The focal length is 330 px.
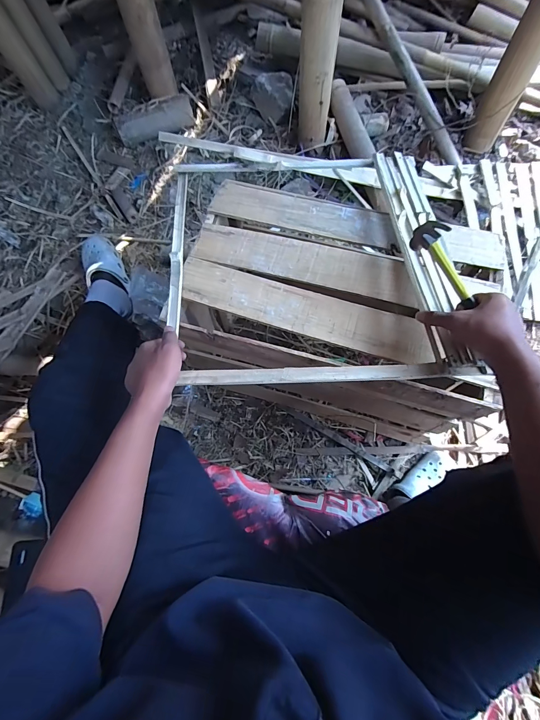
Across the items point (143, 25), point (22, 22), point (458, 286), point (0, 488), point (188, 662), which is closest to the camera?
point (188, 662)

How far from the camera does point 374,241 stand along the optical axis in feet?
2.13

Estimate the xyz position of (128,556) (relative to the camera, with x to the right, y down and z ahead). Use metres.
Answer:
(-0.172, 0.238, 0.399)

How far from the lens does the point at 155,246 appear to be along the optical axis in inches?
40.37

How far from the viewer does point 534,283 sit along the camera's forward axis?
3.034 ft

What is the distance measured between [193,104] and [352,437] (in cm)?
121.9

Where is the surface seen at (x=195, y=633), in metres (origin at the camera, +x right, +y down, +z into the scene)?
(-0.071, 0.260, 0.313)

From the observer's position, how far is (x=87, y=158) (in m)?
1.12

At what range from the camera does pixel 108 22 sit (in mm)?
1364

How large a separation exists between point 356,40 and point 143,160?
2.641ft

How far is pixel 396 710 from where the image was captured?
228 mm

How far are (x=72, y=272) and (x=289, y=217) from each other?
69.3 cm

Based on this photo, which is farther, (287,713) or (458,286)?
(458,286)

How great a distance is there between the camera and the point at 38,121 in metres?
1.18

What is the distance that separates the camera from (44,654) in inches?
11.05

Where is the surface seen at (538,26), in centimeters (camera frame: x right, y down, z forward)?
(68.2, -84.6, 83.5)

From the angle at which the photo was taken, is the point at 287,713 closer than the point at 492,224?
Yes

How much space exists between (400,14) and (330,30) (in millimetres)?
765

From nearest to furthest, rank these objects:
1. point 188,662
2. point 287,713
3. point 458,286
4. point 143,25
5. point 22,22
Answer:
point 287,713 → point 188,662 → point 458,286 → point 143,25 → point 22,22

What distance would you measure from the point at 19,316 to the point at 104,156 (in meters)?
0.64

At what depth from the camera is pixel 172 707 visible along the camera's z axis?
9.40 inches

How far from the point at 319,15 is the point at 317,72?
0.377 ft

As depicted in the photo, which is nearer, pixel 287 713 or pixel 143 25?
pixel 287 713
